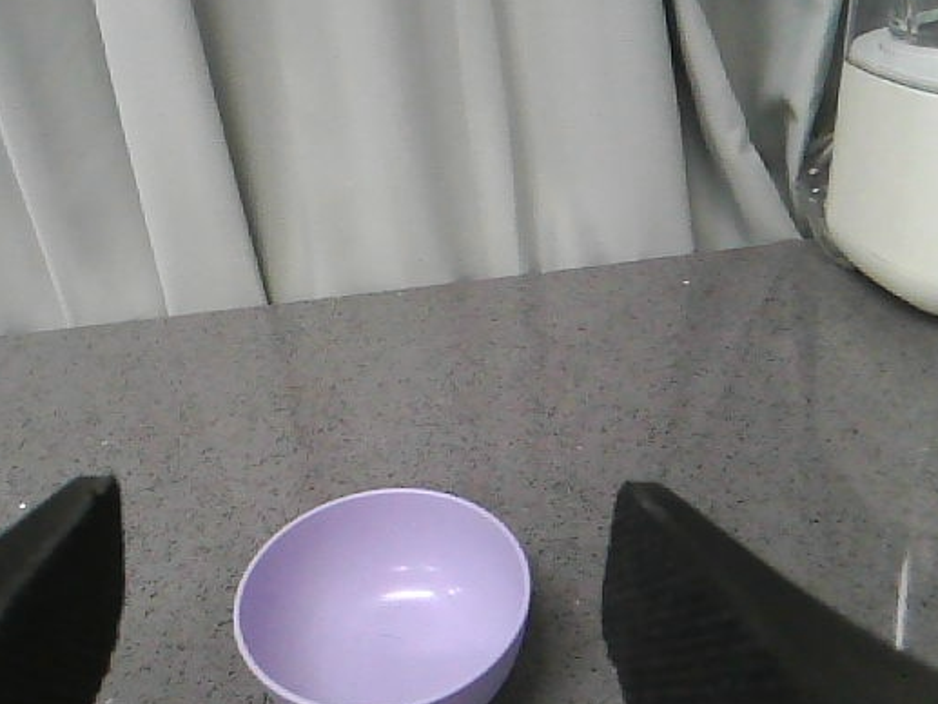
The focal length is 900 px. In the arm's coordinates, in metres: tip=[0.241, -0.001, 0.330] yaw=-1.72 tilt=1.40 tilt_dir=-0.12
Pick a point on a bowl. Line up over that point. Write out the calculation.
Bowl: pixel (381, 610)
Where the gripper would land: below the picture
Gap right in the picture ≈ -0.020 m
Gap up in the picture ≈ 0.221 m
Picture right, in the arm's axes = (cos(yaw), sin(yaw)) = (cos(-1.72), sin(-1.72)) = (-0.149, -0.989)
Picture up, in the arm's axes = (-sin(yaw), cos(yaw)) = (0.989, -0.149)
Move = gap right × picture right + gap up × picture up = -0.020 × (-0.149, -0.989) + 0.221 × (0.989, -0.149) = (0.222, -0.013) m
Target = tip + move = (0.241, -0.001) + (0.222, -0.013) = (0.463, -0.014) m
Length of the move = √(0.222² + (-0.013)²) = 0.222 m
Already lined up (within 0.02 m)? 0.222 ≥ 0.02, so no
